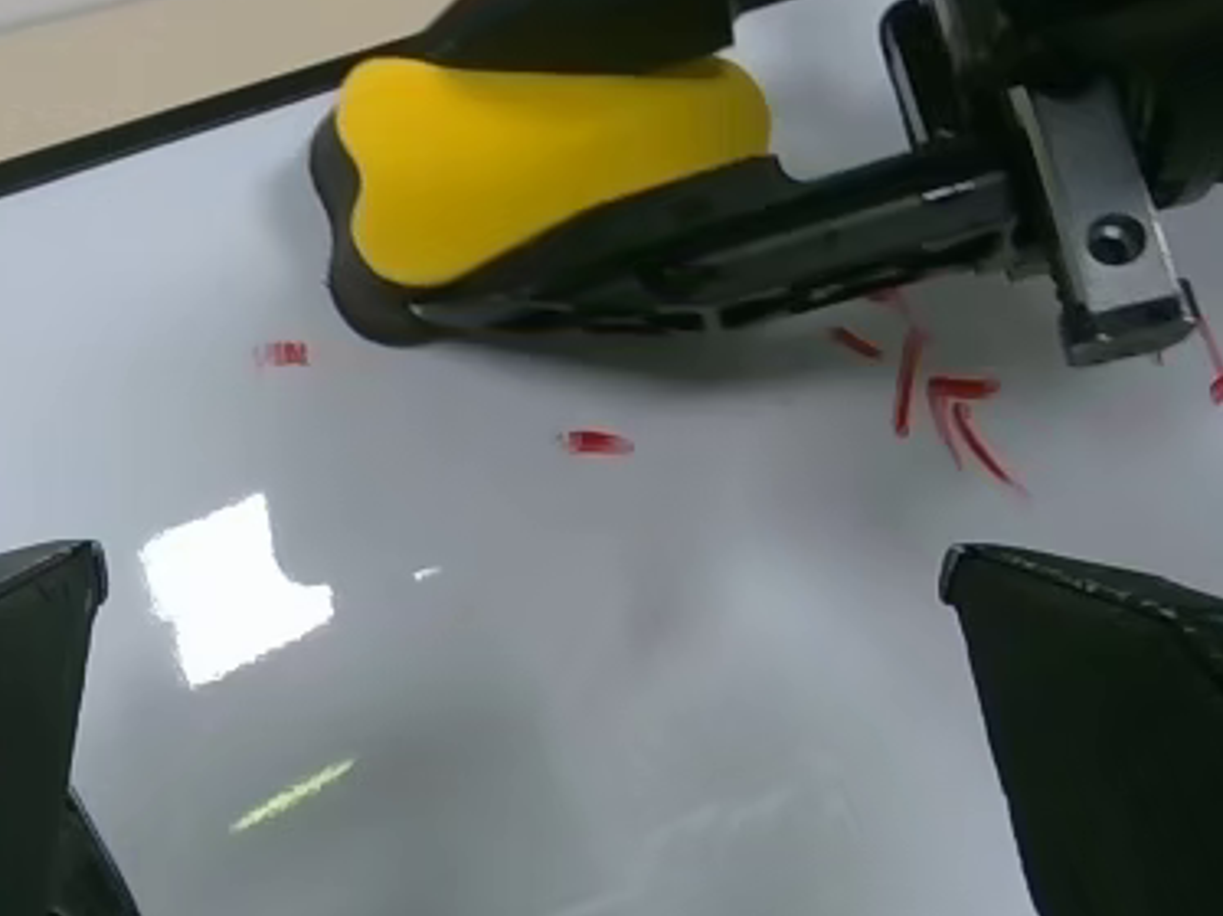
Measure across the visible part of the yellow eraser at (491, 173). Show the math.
Physical size ≈ 4.5 cm
Edges: (354, 173), (711, 173)
Size in pixels = 711 − 354 = 357 px
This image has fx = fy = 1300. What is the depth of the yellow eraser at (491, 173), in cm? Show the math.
Depth = focal length × physical size ÷ size in pixels = 1300 × 4.5 ÷ 357 = 16.4 cm
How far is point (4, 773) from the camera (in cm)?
8.0
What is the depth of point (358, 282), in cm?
16.9
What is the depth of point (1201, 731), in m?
0.072
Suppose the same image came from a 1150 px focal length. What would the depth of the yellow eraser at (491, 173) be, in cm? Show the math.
Depth = focal length × physical size ÷ size in pixels = 1150 × 4.5 ÷ 357 = 14.5 cm
